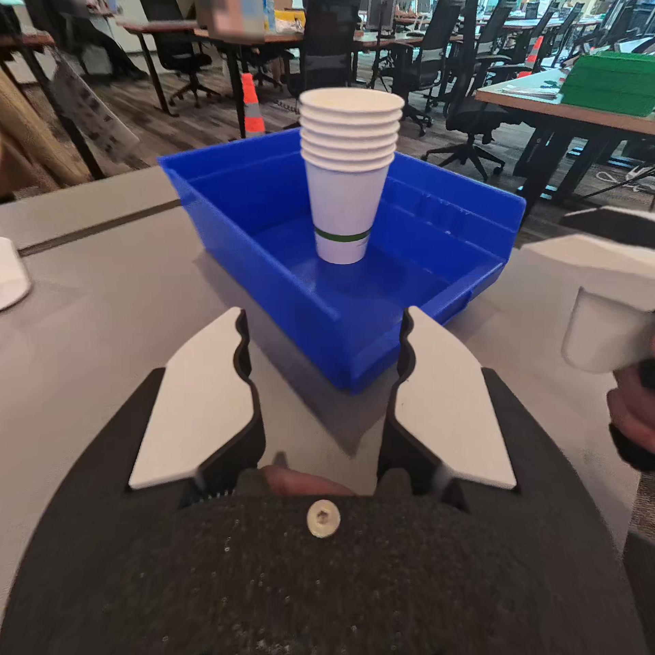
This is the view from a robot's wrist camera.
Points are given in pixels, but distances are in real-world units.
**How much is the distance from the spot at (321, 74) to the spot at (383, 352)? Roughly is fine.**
296 centimetres

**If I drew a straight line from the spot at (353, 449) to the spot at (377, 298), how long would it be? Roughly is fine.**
16 centimetres

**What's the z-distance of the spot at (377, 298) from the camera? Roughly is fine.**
30 centimetres

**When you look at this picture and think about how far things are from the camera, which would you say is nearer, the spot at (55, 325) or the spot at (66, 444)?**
the spot at (66, 444)

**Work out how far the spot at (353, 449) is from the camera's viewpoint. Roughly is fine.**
20 centimetres

